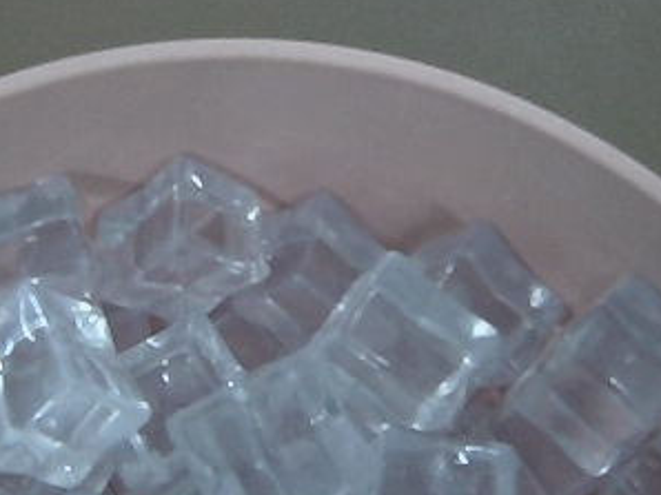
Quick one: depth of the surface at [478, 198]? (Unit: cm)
Looks like 19.0cm.
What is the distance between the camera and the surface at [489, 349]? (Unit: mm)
It's roughly 182mm from the lens.
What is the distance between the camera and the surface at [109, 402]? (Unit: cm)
It's roughly 18.0cm from the lens.
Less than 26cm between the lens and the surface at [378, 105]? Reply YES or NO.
YES.
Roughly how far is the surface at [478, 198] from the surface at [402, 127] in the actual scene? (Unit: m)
roughly 0.020m
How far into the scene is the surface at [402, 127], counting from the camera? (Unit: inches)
7.2in.
